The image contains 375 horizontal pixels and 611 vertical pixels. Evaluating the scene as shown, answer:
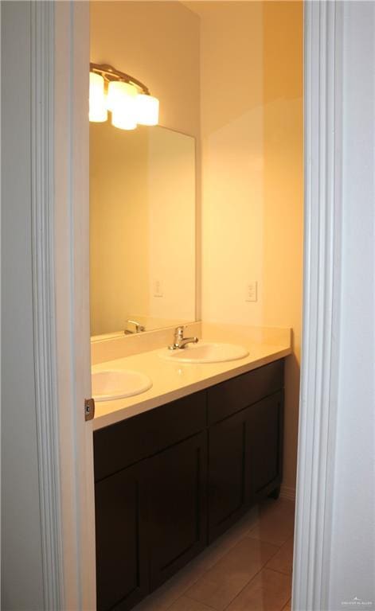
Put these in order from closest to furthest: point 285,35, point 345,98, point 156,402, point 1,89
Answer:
1. point 345,98
2. point 1,89
3. point 156,402
4. point 285,35

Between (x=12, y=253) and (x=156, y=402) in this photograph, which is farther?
(x=156, y=402)

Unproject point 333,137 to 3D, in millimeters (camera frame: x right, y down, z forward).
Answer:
(213, -246, 722)

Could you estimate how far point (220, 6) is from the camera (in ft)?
8.87

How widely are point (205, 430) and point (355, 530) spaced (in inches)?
51.0

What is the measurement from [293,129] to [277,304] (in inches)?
36.1

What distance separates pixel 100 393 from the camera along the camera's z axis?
6.44ft

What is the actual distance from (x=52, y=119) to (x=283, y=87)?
185 centimetres

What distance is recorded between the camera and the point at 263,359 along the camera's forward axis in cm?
238

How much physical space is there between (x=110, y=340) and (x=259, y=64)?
5.51 ft

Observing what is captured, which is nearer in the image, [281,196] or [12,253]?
[12,253]

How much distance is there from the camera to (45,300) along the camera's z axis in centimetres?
111

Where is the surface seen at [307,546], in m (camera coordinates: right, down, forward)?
(0.19, 0.39, 0.79)

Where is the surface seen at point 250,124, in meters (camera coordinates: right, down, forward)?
(0.34, -0.99, 2.69)

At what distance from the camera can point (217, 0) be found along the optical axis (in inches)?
105

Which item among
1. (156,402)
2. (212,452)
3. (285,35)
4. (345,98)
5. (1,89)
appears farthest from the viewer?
(285,35)

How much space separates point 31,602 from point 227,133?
238 cm

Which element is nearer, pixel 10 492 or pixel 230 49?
pixel 10 492

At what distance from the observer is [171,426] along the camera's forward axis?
1.81m

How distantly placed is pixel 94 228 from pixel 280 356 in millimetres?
1142

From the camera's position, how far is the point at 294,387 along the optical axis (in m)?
2.67

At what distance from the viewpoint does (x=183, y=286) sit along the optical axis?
9.20 feet

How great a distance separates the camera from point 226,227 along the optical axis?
9.18ft
